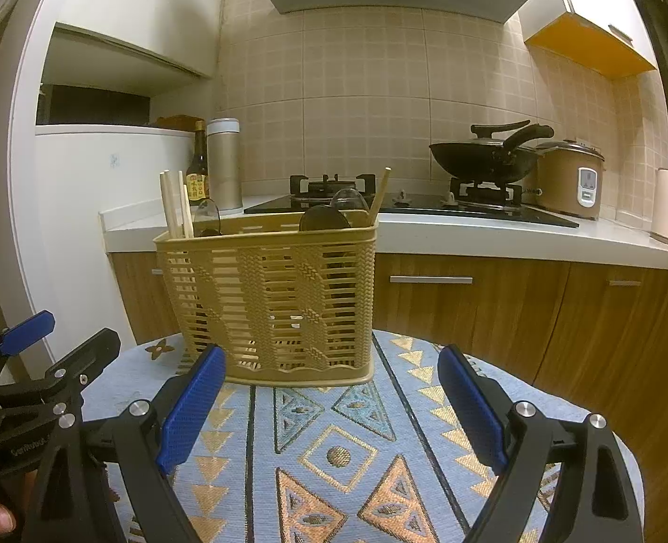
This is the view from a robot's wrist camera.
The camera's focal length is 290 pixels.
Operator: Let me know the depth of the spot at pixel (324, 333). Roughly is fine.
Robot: 235 millimeters.
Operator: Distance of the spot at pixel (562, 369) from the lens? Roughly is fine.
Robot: 506 millimeters.
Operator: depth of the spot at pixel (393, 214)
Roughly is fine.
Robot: 493 millimeters.
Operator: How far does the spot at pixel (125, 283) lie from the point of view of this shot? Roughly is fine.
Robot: 559 millimeters.
